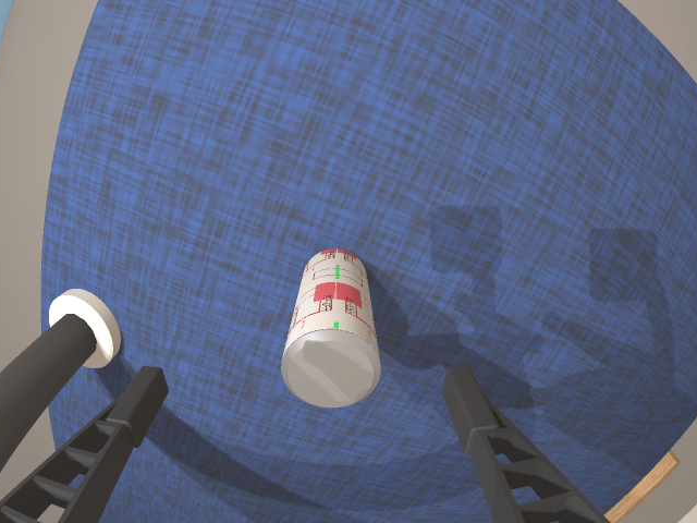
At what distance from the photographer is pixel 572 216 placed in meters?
0.296

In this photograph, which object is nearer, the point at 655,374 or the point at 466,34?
the point at 466,34

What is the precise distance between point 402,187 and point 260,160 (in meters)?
0.113

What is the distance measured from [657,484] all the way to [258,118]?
5.380 ft

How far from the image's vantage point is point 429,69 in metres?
0.254

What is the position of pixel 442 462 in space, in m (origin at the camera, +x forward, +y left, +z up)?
(0.402, -0.118, -0.247)

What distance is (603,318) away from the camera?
336 mm

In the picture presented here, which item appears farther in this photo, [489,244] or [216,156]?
[489,244]

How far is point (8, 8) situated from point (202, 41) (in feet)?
4.234

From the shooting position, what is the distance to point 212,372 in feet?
1.138

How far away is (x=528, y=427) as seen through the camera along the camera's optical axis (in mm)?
387

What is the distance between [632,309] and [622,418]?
195 mm

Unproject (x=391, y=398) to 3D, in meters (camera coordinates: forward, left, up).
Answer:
(0.360, -0.045, -0.140)

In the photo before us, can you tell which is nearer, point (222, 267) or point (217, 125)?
point (217, 125)

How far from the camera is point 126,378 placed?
0.353 meters

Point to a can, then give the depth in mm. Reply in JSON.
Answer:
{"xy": [332, 333], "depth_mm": 180}

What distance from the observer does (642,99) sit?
0.255m

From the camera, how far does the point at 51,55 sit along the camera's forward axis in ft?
2.458
